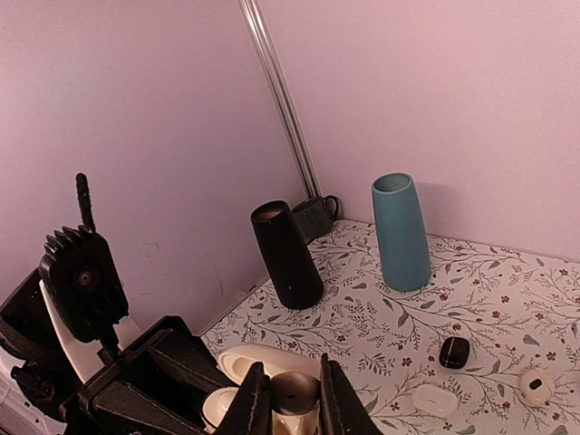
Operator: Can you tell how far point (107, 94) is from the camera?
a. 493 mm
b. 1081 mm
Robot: a
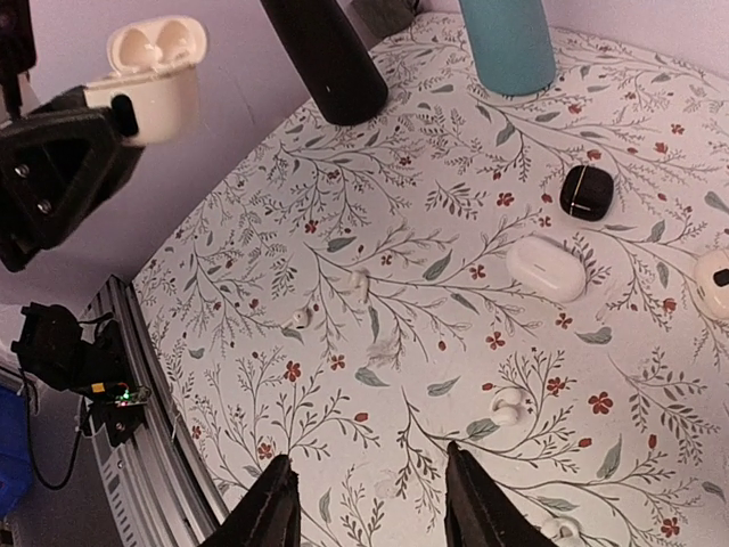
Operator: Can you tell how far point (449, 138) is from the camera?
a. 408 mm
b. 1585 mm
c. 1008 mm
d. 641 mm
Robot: a
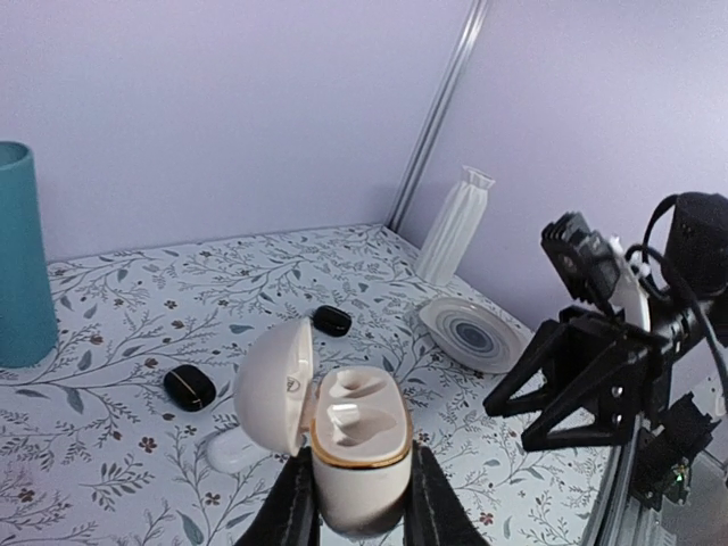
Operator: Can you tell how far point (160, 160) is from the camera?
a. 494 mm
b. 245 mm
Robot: a
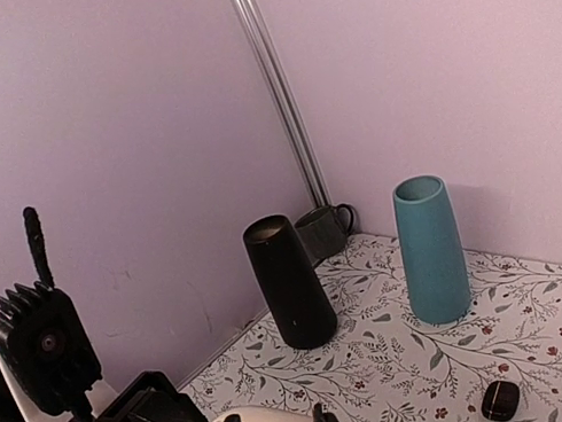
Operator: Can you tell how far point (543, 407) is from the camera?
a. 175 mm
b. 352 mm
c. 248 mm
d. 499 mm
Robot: b
